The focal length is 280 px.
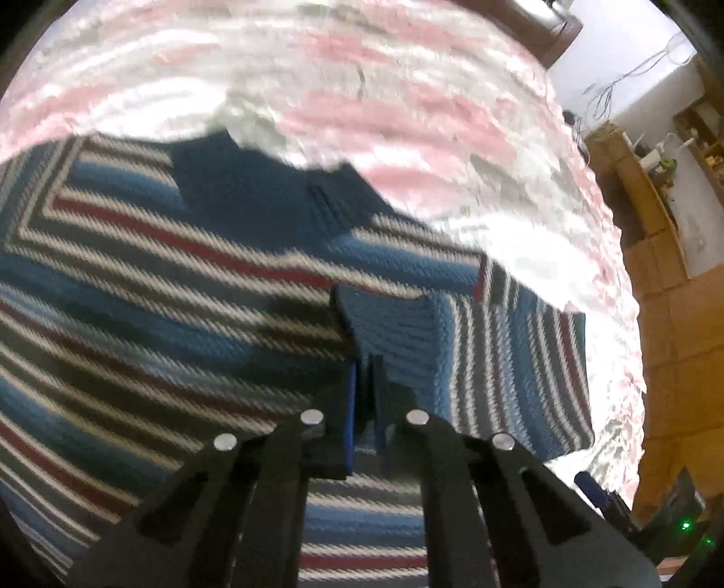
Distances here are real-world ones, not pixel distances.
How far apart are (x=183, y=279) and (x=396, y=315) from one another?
0.143m

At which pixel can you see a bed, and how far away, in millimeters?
(362,91), 289 millimeters

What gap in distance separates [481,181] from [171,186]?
1.083 feet

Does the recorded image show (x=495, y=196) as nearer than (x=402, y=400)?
No

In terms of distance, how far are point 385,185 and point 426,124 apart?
5.96 inches

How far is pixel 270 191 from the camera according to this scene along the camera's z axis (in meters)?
0.198

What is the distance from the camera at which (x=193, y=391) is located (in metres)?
0.140

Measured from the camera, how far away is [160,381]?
132 mm

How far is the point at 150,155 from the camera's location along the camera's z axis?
16.0 centimetres

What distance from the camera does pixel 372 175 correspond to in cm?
24.3

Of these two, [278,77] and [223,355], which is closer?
[223,355]

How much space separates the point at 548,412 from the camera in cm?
19.3

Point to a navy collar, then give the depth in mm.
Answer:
(254,190), 193 mm

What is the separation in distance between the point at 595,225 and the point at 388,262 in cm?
55.9

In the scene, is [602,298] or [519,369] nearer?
[519,369]

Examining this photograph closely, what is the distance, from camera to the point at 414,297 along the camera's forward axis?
0.211 meters

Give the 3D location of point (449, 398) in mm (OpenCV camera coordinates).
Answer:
(58, 66, 172)

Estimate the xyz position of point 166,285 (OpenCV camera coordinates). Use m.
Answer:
(-0.129, -0.009, 0.150)

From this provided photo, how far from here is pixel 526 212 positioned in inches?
12.30

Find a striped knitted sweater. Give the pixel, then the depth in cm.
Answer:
(150, 316), 13.9 cm
